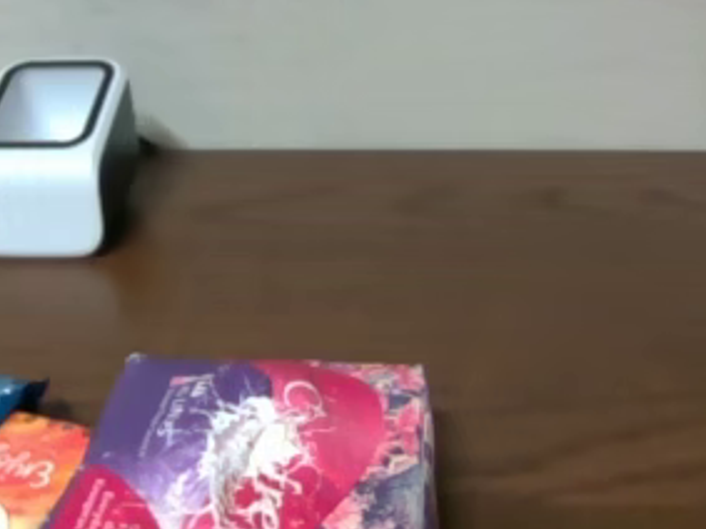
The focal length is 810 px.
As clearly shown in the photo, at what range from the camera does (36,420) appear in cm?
31.5

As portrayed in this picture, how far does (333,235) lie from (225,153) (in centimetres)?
15.3

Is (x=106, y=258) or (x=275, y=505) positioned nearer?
(x=275, y=505)

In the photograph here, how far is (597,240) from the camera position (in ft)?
1.60

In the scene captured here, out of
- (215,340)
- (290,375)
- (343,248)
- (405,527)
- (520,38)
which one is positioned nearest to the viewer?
(405,527)

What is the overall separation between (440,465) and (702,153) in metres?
0.37

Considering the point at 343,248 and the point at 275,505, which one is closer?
the point at 275,505

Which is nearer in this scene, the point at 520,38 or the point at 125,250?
the point at 125,250

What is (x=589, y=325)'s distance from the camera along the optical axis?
1.358ft

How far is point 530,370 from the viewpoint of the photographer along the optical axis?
1.258 ft

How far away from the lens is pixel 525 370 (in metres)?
0.38

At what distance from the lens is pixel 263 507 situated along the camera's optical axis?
0.24 m

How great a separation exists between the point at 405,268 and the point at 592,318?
0.357ft

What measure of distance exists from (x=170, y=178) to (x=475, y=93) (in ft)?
0.73

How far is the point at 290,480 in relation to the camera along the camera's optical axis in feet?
0.81

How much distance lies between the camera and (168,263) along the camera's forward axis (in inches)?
18.72

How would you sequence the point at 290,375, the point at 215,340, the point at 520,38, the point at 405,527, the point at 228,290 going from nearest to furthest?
the point at 405,527 → the point at 290,375 → the point at 215,340 → the point at 228,290 → the point at 520,38

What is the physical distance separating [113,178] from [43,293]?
0.08 meters

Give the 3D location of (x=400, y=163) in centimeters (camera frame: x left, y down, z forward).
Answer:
(-3.5, -7.3, 58.9)

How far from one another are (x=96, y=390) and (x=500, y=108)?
342 mm

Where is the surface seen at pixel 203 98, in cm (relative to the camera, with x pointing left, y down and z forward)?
(10.8, -12.0, 58.7)

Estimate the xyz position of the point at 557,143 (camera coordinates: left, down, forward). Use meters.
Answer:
(-0.148, -0.087, 0.584)

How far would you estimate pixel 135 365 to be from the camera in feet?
1.01
